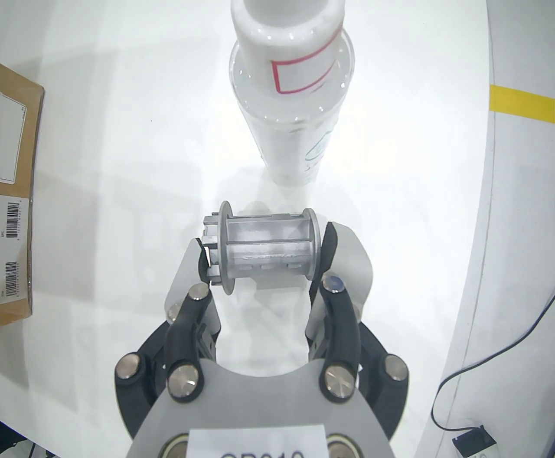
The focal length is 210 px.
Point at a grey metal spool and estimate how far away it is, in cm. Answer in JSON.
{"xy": [268, 248], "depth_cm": 10.5}
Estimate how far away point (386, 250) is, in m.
0.152
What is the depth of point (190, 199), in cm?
17.1
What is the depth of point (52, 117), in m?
0.184
